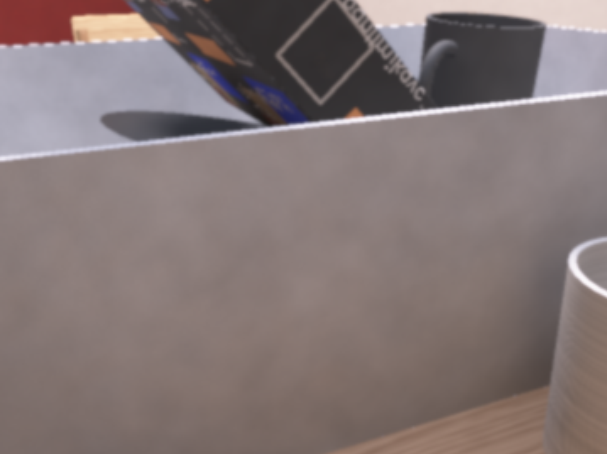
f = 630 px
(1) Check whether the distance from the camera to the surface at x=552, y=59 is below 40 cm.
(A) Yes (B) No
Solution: (B) No
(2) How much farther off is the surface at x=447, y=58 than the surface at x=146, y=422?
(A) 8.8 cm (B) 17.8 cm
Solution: (B) 17.8 cm
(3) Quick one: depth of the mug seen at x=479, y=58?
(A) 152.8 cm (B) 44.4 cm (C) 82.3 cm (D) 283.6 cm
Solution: (B) 44.4 cm
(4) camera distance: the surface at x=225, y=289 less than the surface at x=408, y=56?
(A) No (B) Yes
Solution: (B) Yes
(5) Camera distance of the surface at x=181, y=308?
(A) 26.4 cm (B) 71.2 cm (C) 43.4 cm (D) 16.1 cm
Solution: (A) 26.4 cm
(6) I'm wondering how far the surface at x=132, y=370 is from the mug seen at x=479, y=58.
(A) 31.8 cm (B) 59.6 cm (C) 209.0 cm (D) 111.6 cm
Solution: (A) 31.8 cm
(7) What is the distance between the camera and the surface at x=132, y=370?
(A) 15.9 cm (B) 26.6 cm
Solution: (B) 26.6 cm
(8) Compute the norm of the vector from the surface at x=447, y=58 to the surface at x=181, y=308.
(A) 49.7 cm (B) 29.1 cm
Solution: (B) 29.1 cm
